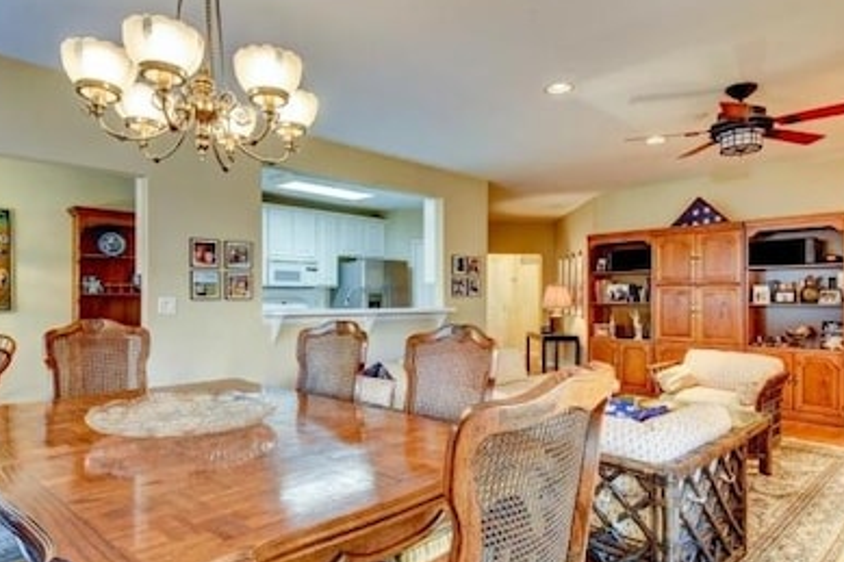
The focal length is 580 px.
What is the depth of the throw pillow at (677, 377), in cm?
489.1
